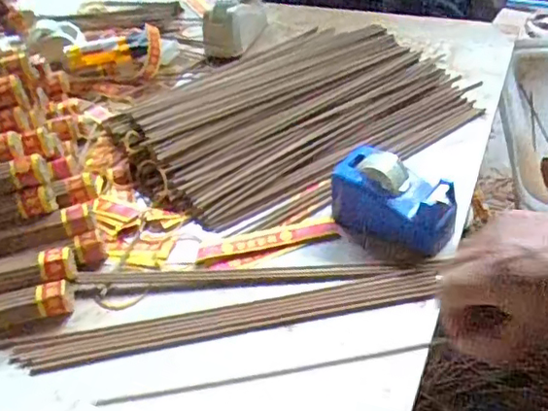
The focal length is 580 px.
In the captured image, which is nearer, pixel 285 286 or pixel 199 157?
pixel 285 286

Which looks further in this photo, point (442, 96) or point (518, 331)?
point (442, 96)

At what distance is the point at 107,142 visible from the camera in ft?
2.099

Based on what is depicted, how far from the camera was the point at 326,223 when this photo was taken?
50.3 cm

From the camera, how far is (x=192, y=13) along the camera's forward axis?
89.3 cm

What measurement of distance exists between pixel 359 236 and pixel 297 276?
6.3 cm

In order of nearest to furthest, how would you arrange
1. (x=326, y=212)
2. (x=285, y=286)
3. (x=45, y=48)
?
(x=285, y=286) < (x=326, y=212) < (x=45, y=48)

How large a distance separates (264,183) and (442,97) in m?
0.222

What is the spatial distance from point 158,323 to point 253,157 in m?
0.197

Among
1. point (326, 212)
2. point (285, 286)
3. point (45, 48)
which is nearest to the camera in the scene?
point (285, 286)

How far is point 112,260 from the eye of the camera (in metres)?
0.506

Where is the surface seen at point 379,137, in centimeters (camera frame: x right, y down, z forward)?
(10.7, -6.9, 58.8)

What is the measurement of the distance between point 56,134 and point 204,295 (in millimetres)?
226

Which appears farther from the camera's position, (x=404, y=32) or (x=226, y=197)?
(x=404, y=32)

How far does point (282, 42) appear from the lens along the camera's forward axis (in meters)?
0.775

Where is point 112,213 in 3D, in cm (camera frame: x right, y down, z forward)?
(-14.5, 0.7, 53.5)

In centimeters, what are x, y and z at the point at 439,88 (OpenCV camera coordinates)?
(18.1, -12.7, 62.7)

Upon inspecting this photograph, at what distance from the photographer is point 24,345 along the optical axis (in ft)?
1.457

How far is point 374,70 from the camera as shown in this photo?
62.9 centimetres

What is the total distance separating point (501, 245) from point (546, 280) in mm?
27

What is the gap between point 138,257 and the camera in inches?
19.64

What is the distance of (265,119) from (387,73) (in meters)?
0.146

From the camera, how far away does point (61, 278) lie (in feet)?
1.519
